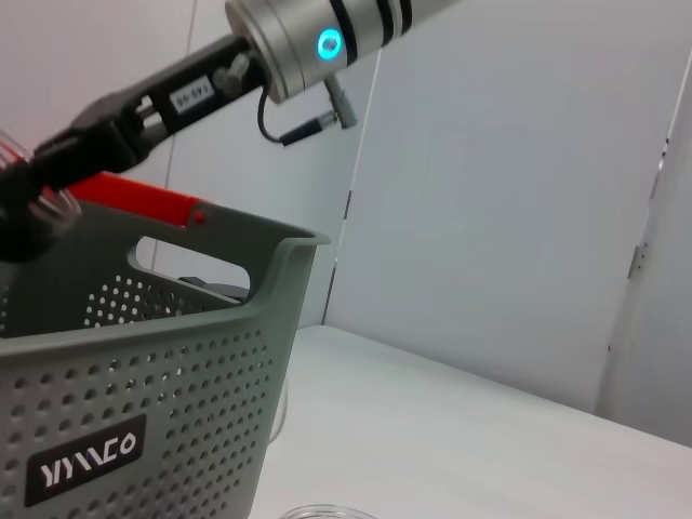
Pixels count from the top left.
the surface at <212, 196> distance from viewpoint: 69.2 centimetres
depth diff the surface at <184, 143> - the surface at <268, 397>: 24.5 centimetres
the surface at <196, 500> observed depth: 34.5 centimetres
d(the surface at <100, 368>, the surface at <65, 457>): 3.6 centimetres
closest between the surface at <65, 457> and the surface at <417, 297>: the surface at <65, 457>
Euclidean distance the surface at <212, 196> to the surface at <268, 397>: 35.0 centimetres
